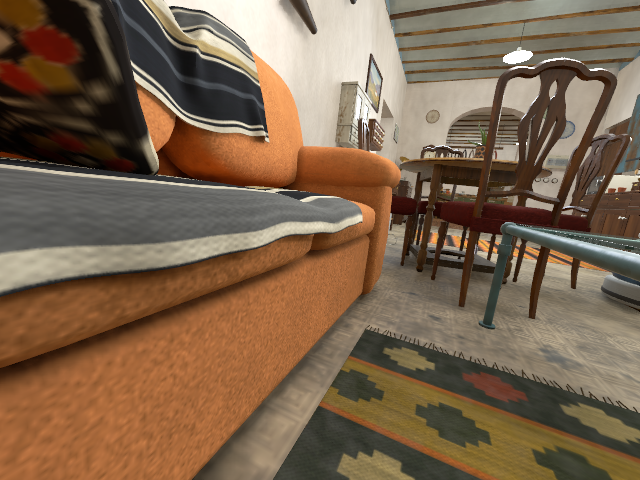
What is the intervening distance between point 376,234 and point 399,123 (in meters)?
5.57

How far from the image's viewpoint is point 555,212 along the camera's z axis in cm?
115.7

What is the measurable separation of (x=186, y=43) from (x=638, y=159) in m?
5.47

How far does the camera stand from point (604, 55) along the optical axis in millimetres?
4280

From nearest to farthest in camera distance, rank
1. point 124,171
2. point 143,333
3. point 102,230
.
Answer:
1. point 102,230
2. point 143,333
3. point 124,171

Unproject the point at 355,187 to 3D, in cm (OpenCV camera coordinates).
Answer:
(15.6, -23.1, 117.2)

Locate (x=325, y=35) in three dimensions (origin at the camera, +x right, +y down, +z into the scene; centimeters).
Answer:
(4.7, -173.4, 226.1)

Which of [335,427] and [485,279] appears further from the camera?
[485,279]

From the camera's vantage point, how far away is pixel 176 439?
0.34m

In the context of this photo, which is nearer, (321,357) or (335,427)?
(335,427)

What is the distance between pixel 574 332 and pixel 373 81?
3601 millimetres

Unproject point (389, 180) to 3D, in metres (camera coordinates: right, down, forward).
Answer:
(0.294, -0.251, 1.127)

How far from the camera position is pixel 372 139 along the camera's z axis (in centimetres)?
349.5

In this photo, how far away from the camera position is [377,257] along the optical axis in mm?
1207

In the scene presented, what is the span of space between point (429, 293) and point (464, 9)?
4.40 metres

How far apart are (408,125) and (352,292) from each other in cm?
597.0

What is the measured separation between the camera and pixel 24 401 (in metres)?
0.20

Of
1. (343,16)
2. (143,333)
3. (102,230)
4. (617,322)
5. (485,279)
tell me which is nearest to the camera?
(102,230)

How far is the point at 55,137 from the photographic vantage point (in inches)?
11.41

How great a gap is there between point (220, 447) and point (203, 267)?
0.34 meters

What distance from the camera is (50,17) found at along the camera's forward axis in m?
0.20

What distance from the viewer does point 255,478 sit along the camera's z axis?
0.42 metres

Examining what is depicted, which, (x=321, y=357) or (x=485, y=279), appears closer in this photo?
(x=321, y=357)
